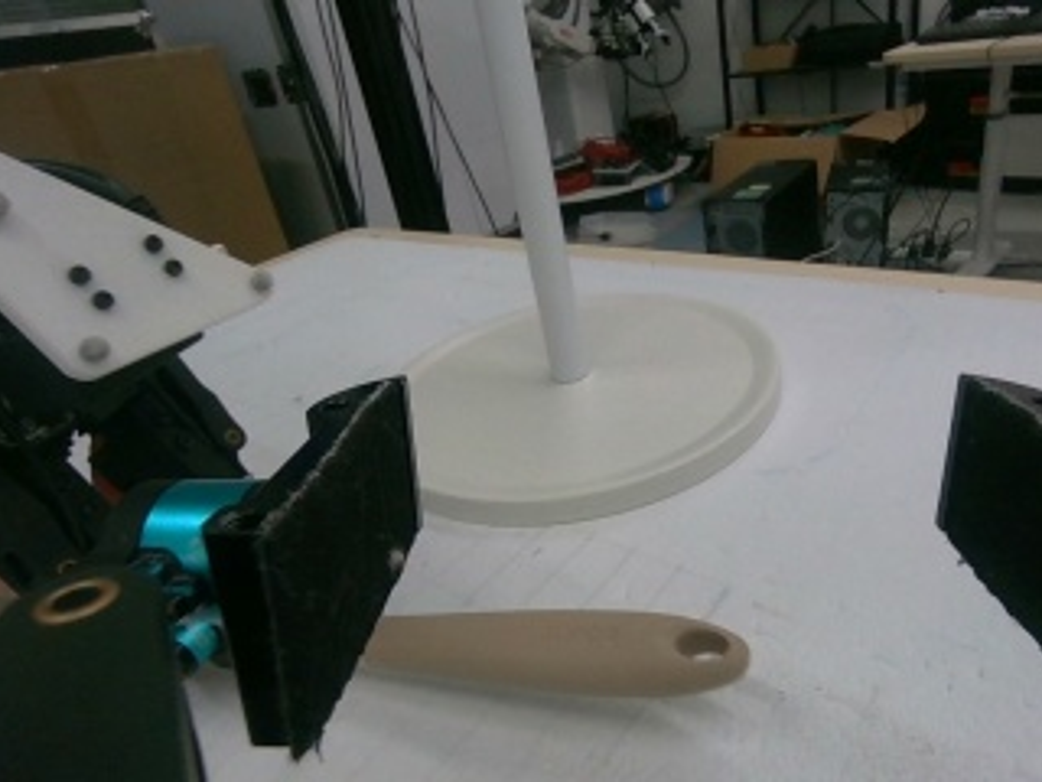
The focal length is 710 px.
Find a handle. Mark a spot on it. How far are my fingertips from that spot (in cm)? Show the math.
Where the fingertips would meet: pixel (662, 431), depth ≈ 11.2 cm
Handle: pixel (577, 653), depth ≈ 19.6 cm
Ahead = object depth − fingertip depth = 19.6 − 11.2 = 8.4 cm
Right of the fingertips ≈ -1.7 cm
Down from the fingertips ≈ 6.6 cm
Distance = √(ahead² + right² + down²) = √(8.4² + (-1.7)² + 6.6²) = 10.8 cm
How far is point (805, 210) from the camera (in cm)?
191.0
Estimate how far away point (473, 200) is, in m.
2.576
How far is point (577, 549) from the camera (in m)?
0.264
